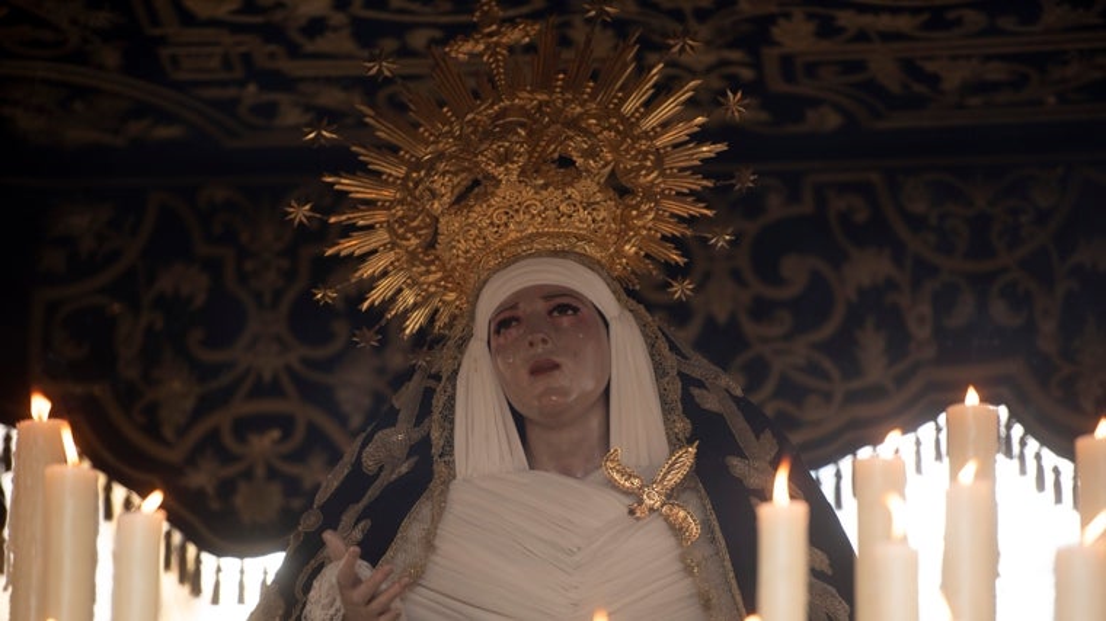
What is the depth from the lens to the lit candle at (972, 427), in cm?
412.3
